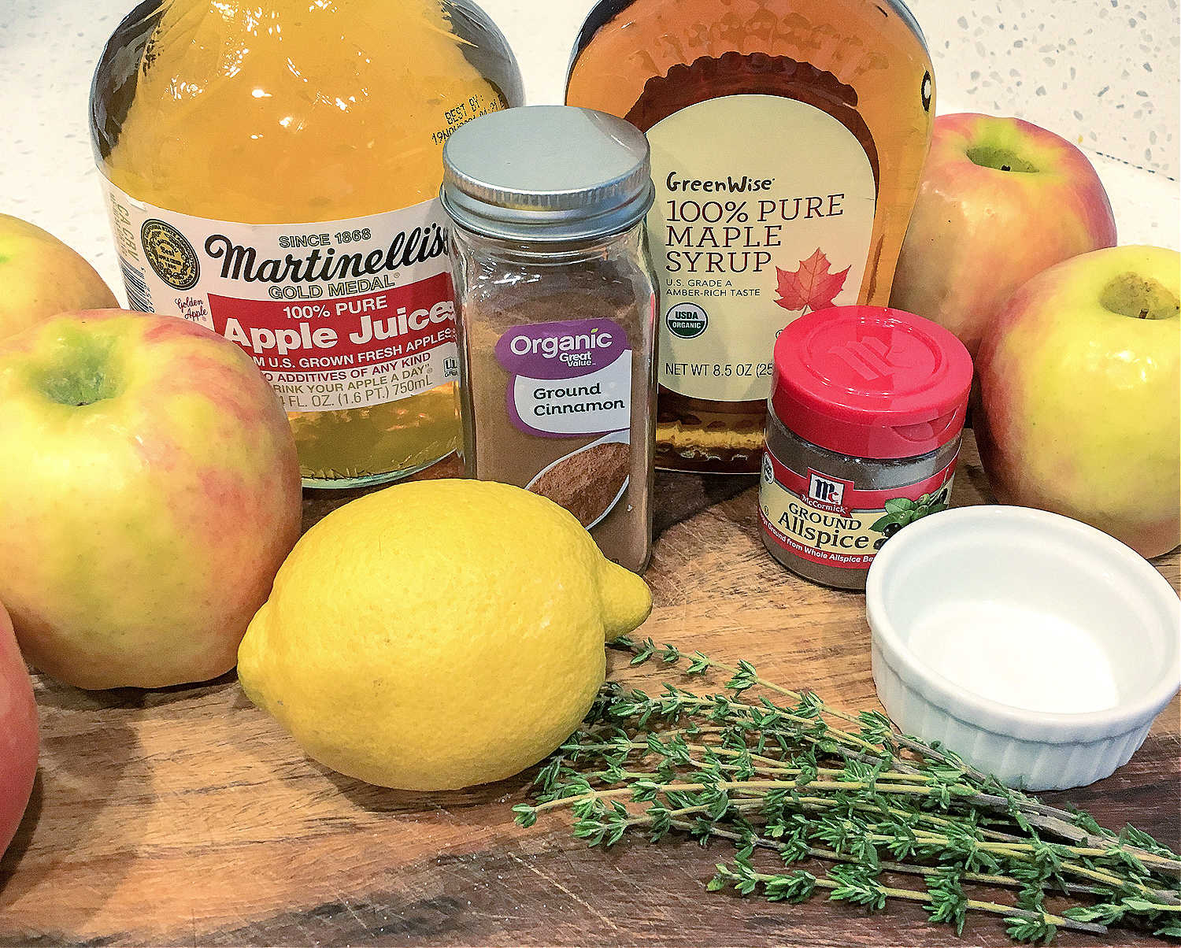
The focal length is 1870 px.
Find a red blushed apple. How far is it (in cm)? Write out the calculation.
Pixel: (994, 219)
Opposite edges: (912, 311), (1065, 141)
Size in the image = sqrt((1065 - 912)^2 + (311 - 141)^2) = 229 px
Physical size: about 6.1 cm
Depth = focal length * physical size / size in the image = 1870 * 6.1 / 229 = 49.8 cm
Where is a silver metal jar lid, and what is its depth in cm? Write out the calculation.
Pixel: (547, 174)
Opposite edges: (443, 174), (651, 174)
Size in the image = 651 - 443 = 208 px
Physical size: about 4.6 cm
Depth = focal length * physical size / size in the image = 1870 * 4.6 / 208 = 41.4 cm
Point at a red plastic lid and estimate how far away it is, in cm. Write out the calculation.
Pixel: (871, 382)
Opposite edges: (776, 370), (968, 394)
Size in the image = sqrt((968 - 776)^2 + (394 - 370)^2) = 193 px
Physical size: about 4.6 cm
Depth = focal length * physical size / size in the image = 1870 * 4.6 / 193 = 44.6 cm
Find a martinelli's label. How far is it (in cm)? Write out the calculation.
Pixel: (304, 295)
Opposite edges: (116, 242), (453, 335)
Size in the image = sqrt((453 - 116)^2 + (335 - 242)^2) = 350 px
Physical size: about 8.4 cm
Depth = focal length * physical size / size in the image = 1870 * 8.4 / 350 = 44.9 cm
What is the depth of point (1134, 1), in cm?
61.0
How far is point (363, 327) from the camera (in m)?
0.456
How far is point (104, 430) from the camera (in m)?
0.397
